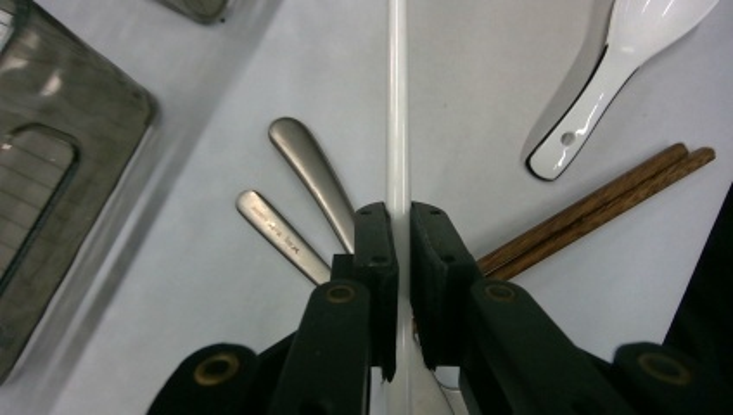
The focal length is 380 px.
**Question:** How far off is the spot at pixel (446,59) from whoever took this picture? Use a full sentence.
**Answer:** The depth at the spot at pixel (446,59) is 0.186 metres.

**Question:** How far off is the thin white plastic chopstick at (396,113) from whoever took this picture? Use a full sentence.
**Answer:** The depth at the thin white plastic chopstick at (396,113) is 0.092 metres.

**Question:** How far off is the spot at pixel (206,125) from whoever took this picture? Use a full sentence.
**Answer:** The depth at the spot at pixel (206,125) is 0.180 metres.

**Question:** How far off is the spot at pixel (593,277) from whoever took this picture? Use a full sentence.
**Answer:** The depth at the spot at pixel (593,277) is 0.179 metres.

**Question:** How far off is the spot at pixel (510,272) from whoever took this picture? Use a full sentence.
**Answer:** The depth at the spot at pixel (510,272) is 0.165 metres.

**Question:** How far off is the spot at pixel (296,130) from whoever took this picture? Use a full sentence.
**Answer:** The depth at the spot at pixel (296,130) is 0.175 metres.

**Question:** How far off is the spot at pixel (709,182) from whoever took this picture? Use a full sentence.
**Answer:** The distance between the lens and the spot at pixel (709,182) is 0.184 metres.

